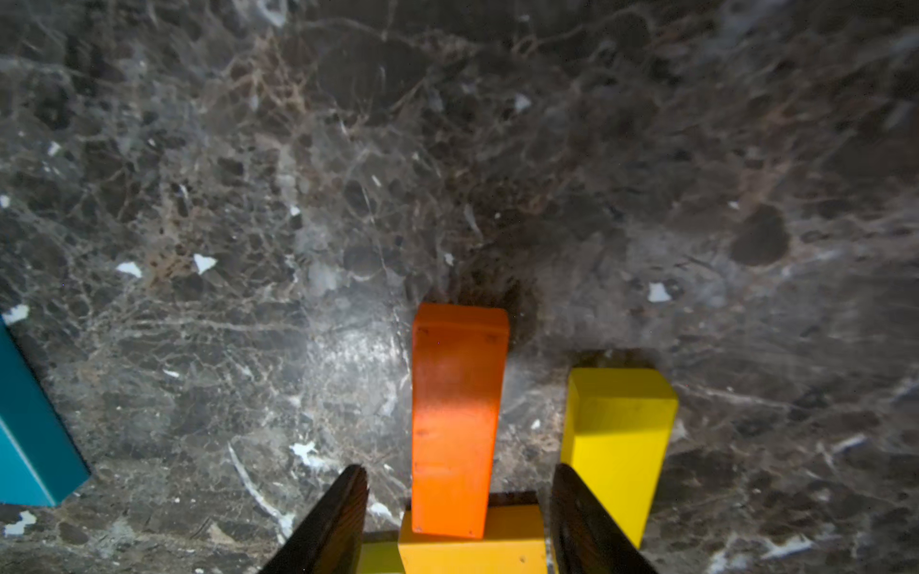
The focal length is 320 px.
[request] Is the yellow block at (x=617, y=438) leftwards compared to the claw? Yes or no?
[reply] No
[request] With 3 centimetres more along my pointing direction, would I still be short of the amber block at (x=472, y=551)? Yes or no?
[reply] No
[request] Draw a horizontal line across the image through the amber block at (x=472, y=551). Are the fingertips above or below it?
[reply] The fingertips appear above the amber block at (x=472, y=551) in the image.
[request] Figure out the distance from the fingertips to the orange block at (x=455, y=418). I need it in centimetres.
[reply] The separation between the fingertips and the orange block at (x=455, y=418) measures 1.7 centimetres.
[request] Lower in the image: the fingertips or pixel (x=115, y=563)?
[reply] In the image, pixel (x=115, y=563) appears lower than the fingertips.
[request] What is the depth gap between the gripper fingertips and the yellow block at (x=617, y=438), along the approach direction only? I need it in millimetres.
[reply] The approach-axis offset between the TCP and the yellow block at (x=617, y=438) is 12 millimetres.
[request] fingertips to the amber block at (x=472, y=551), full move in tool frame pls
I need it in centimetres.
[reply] In the end effector's own frame, reaching the amber block at (x=472, y=551) takes a move of 0.6 centimetres to the right, 5.8 centimetres down and 1.1 centimetres forward.
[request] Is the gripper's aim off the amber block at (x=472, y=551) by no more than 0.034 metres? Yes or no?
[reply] No
